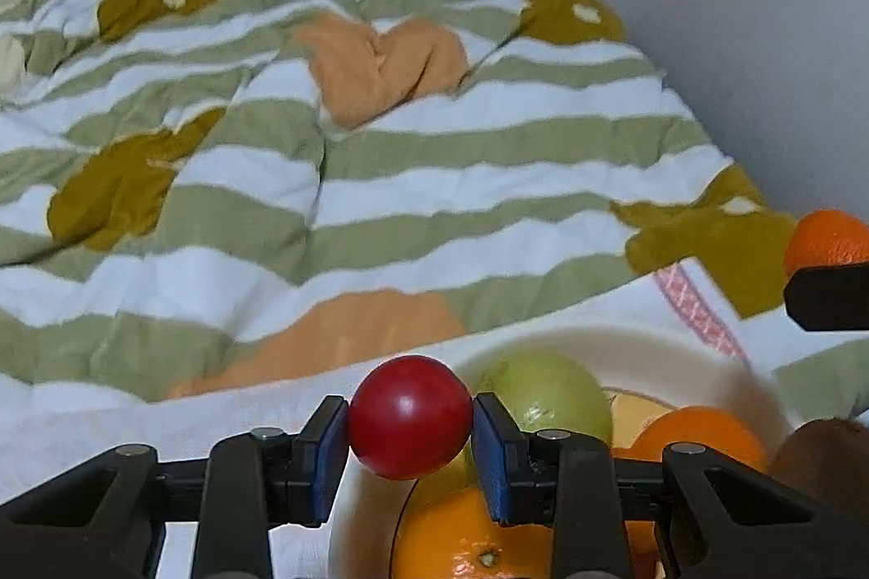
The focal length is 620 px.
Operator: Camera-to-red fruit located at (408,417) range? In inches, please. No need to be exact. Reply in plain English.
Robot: 6 inches.
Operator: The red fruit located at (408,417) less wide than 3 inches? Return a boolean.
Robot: true
